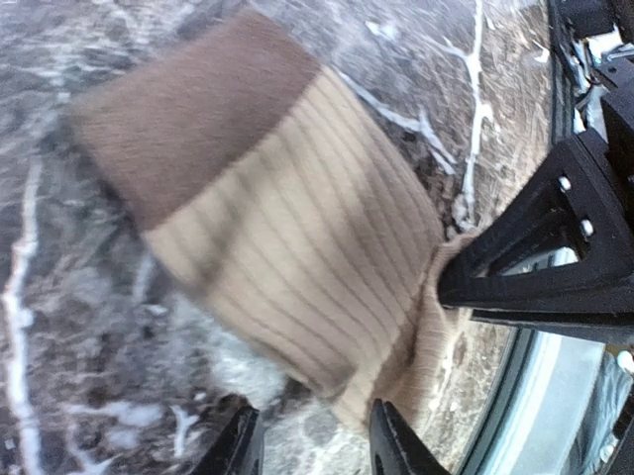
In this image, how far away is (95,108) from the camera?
0.069 metres

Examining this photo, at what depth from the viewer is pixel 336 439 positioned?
114 mm

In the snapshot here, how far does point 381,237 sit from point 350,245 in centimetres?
1.4

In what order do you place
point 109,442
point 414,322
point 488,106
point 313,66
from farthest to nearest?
1. point 488,106
2. point 414,322
3. point 313,66
4. point 109,442

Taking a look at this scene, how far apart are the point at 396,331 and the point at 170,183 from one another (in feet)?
0.292

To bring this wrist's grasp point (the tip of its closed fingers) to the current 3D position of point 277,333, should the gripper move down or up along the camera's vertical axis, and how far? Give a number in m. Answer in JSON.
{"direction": "up", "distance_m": 0.025}

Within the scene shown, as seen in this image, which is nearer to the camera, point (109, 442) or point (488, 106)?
point (109, 442)

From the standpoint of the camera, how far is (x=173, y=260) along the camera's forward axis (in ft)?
0.259

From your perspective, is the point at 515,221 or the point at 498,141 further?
the point at 498,141

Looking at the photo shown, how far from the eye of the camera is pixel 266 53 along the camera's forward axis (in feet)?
0.299

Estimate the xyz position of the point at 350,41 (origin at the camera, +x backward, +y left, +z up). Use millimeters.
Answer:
(-110, -15, 73)

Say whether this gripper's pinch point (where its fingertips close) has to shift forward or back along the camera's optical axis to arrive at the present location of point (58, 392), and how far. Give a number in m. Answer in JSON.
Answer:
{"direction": "back", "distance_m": 0.025}

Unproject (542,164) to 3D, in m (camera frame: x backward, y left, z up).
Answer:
(-0.101, -0.084, 0.027)

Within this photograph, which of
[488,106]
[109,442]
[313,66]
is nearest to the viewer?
[109,442]

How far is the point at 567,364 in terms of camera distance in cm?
27.9

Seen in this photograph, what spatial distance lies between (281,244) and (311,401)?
2.22 inches

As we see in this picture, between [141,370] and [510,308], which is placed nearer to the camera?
[141,370]

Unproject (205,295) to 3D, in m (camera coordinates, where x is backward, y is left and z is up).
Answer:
(-0.084, 0.026, -0.014)

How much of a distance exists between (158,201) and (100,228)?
0.016m

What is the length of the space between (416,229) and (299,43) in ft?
0.253

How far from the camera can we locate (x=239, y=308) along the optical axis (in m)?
0.087

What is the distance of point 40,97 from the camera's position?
2.40 inches

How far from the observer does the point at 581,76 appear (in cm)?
27.2

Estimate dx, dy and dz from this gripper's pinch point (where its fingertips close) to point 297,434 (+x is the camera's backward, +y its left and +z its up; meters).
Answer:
(-0.015, 0.006, -0.016)

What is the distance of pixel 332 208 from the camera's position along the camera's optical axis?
0.331 ft

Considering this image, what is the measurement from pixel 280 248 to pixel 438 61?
0.119m

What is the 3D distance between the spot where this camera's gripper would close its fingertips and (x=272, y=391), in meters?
0.017
